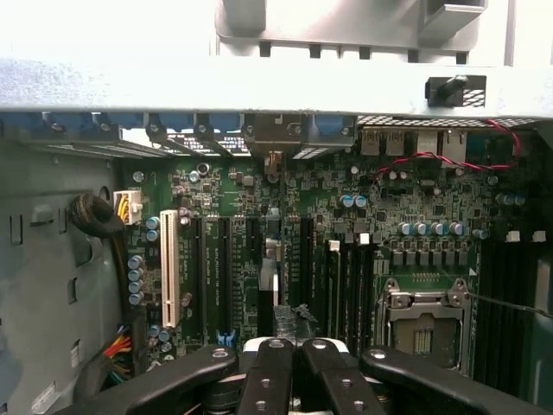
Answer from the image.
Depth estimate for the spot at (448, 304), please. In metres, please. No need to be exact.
0.27
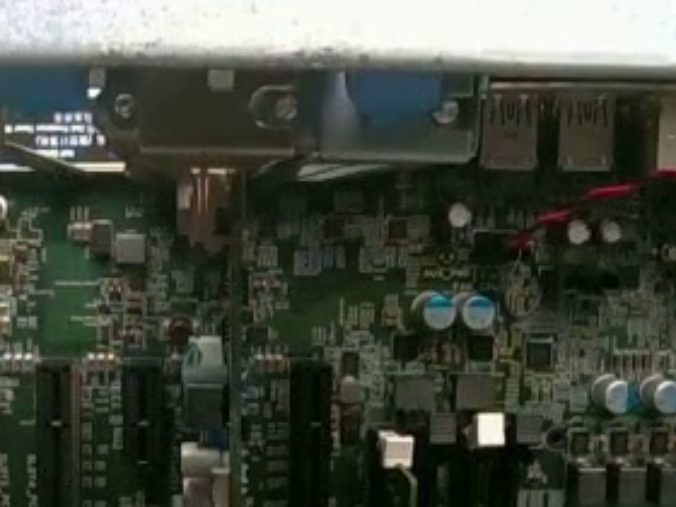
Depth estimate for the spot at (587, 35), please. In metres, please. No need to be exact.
0.09
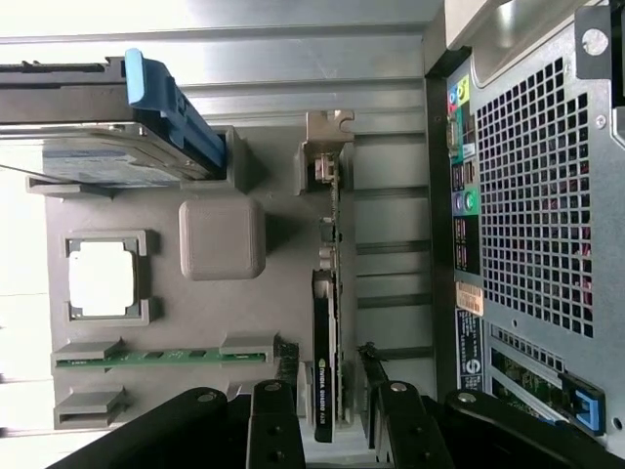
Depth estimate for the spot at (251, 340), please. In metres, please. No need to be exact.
0.27
